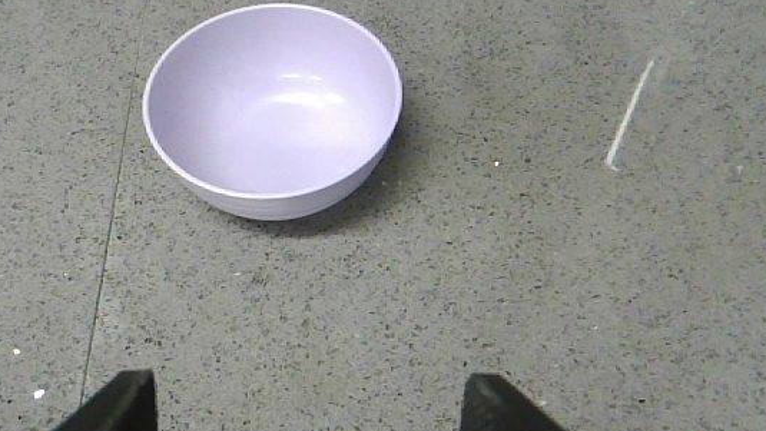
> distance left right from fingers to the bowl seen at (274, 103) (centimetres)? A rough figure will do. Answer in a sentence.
The lateral offset of the bowl seen at (274, 103) from the gripper fingertips is 2cm left.
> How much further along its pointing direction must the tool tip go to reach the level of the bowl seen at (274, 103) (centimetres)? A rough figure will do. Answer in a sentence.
The forward offset of the bowl seen at (274, 103) from the gripper's fingertips along the approach axis is 32cm.
